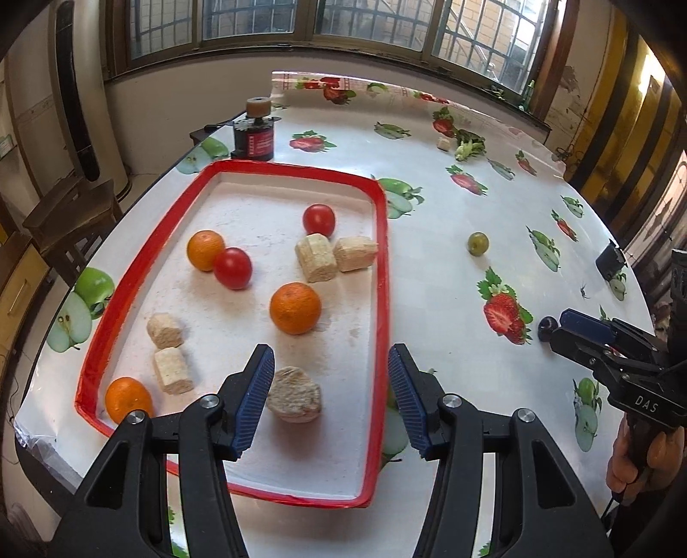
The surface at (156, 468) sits 2 in from the camera.
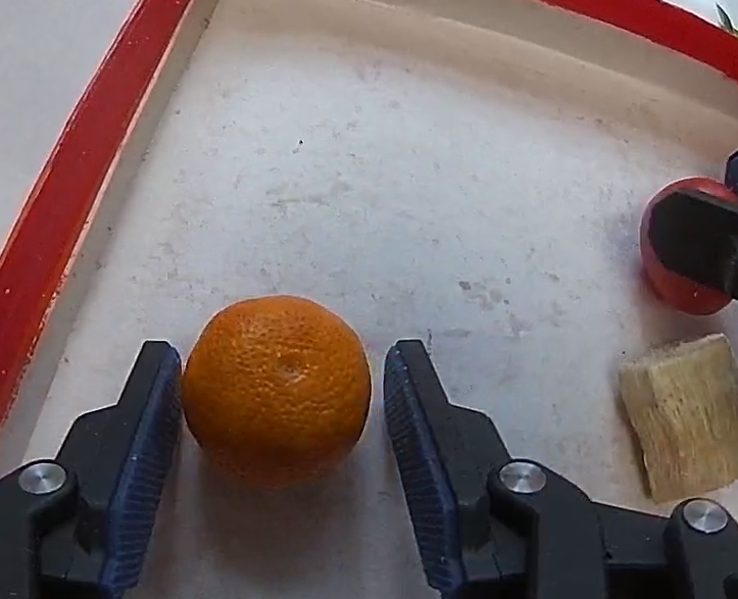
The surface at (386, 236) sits 6 in from the camera.
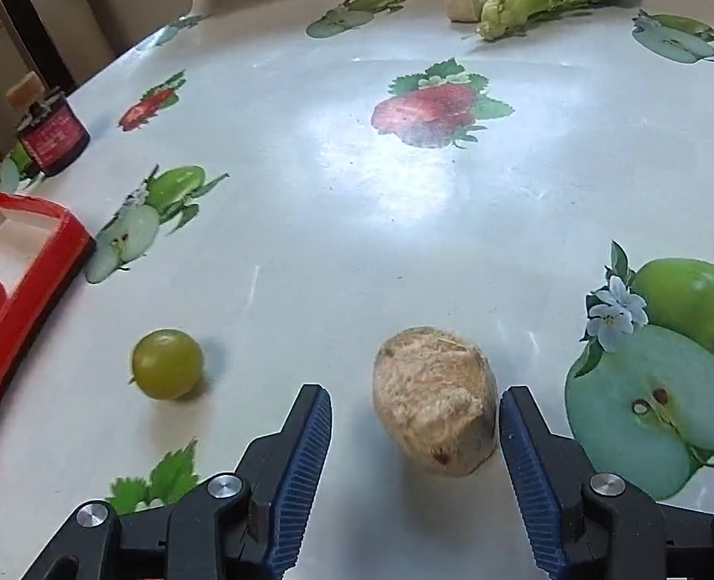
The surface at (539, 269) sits 6 in from the camera.
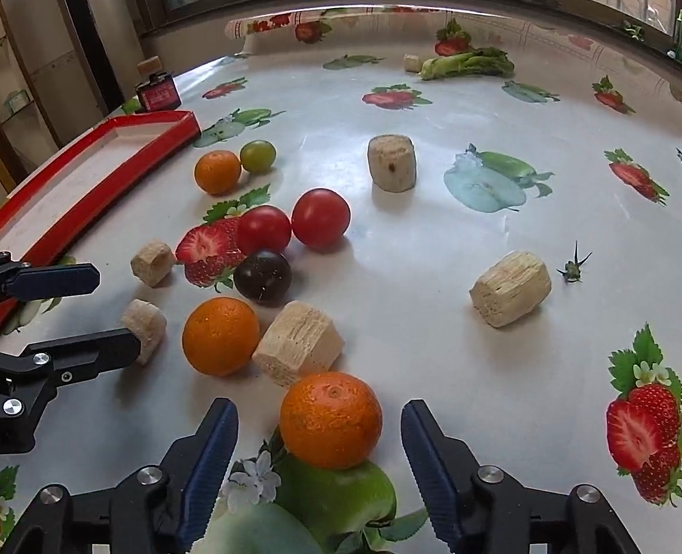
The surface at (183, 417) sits 6 in from the camera.
